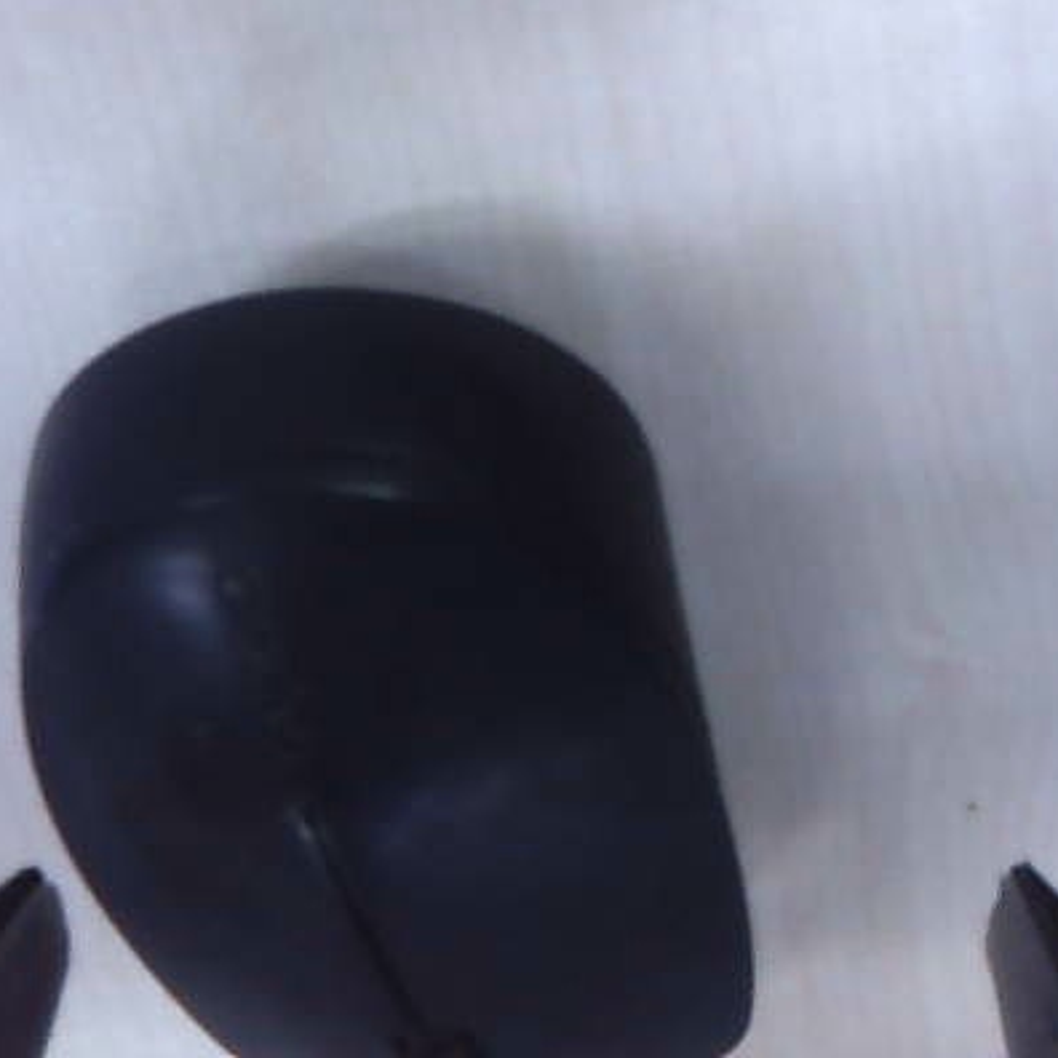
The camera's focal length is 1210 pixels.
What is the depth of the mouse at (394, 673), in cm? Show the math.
Real size ≈ 5.6 cm
Endpoints: (22, 673), (693, 673)
Size in pixels = 693 - 22 = 671 px
Depth = focal length * real size / size in pixels = 1210 * 5.6 / 671 = 10.1 cm
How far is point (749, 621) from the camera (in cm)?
13.3
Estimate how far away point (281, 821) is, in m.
0.102
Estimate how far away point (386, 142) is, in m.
0.116
